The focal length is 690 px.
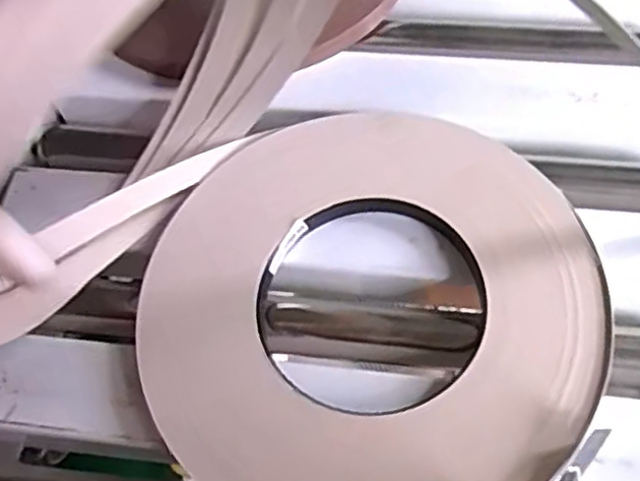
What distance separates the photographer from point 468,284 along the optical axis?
571 millimetres

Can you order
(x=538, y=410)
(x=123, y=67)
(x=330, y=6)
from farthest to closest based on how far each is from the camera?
(x=123, y=67) > (x=330, y=6) > (x=538, y=410)

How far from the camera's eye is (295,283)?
0.600 meters

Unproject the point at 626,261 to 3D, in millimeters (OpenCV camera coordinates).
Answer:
(261, 18, 575)

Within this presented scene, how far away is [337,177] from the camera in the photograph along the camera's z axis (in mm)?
594

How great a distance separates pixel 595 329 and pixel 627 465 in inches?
3.88

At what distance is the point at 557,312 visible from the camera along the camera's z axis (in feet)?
1.679

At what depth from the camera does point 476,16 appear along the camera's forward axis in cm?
71.7

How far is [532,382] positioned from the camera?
0.492m

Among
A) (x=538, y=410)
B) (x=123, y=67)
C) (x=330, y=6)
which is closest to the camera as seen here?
(x=538, y=410)

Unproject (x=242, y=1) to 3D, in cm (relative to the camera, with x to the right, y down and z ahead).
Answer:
(-6.3, -19.5, 58.0)

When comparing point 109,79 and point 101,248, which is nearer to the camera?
point 101,248

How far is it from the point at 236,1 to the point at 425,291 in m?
0.286

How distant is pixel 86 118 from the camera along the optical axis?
27.90 inches

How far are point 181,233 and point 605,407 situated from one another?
365mm

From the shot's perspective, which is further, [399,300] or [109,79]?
[109,79]

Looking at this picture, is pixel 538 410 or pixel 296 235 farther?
pixel 296 235

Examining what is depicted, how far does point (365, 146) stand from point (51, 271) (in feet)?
1.199

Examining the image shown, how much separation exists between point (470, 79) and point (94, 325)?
41.7 centimetres

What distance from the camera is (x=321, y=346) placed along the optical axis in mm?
584

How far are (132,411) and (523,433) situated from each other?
0.298m

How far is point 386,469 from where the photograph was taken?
1.557 ft

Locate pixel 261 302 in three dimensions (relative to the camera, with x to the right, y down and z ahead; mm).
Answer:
(-49, 52, 586)
